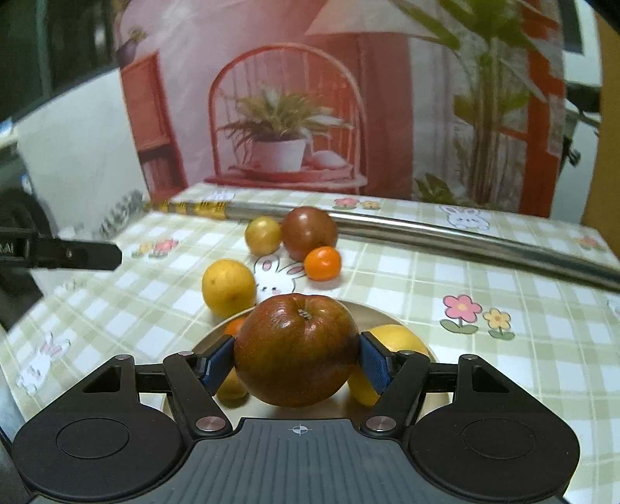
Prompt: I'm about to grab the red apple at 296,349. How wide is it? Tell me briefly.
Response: I'd say 5.5 centimetres.

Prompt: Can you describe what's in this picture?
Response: A black gripper holds a reddish-brown fruit over a plate of fruit on a checked tablecloth decorated with bunnies and flowers, with more fruit and a printed backdrop behind it.

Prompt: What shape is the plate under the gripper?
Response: Round

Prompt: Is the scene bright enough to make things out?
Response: Yes, the scene is evenly lit and the objects on the table are easy to see.

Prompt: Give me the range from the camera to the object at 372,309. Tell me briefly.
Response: It's about 23.4 centimetres away.

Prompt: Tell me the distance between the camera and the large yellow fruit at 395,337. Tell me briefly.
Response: It's roughly 16.1 centimetres from the lens.

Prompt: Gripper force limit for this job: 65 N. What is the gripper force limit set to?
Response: The gripper force limit is set to 65 N.

